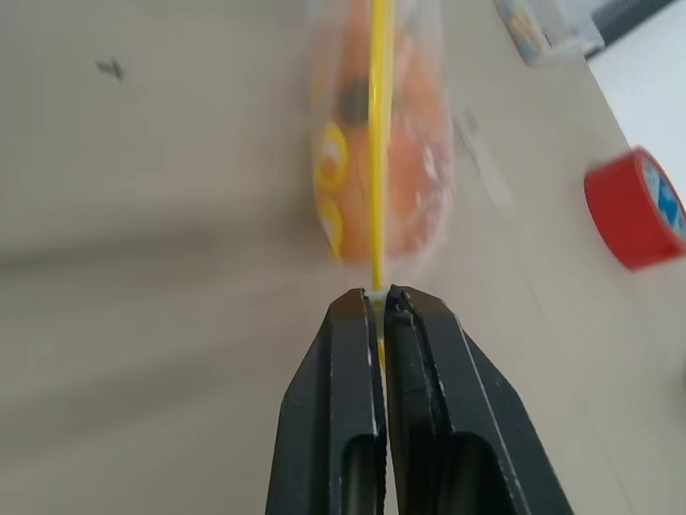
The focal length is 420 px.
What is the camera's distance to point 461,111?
11.66 inches

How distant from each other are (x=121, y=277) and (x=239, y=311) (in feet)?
0.12

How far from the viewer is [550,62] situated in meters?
0.43

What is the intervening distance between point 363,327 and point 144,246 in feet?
0.30

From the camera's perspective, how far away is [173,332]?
12.9cm

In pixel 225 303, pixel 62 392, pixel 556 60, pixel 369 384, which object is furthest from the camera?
pixel 556 60

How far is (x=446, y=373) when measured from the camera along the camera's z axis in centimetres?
6.4

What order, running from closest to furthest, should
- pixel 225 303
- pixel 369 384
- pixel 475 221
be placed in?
1. pixel 369 384
2. pixel 225 303
3. pixel 475 221

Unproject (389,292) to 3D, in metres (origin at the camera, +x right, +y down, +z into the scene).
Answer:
(0.011, 0.007, 0.092)

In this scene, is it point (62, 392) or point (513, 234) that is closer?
point (62, 392)

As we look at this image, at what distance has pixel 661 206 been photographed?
1.331ft

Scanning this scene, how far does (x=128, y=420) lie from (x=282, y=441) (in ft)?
0.25

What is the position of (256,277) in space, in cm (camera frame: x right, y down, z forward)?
(-3.0, 0.6, 15.3)

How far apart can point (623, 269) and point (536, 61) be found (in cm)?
21.5

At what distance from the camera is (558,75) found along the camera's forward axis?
458 mm

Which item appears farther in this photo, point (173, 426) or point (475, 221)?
point (475, 221)

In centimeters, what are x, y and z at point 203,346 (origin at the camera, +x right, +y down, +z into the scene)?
(-4.3, 2.7, 13.2)

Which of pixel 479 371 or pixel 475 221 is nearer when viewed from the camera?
pixel 479 371

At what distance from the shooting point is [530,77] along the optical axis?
0.41 meters

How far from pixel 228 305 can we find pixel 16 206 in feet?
0.22

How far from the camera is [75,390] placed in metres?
0.11

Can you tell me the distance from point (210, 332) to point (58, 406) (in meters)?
0.04

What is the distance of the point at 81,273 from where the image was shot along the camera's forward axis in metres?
0.12
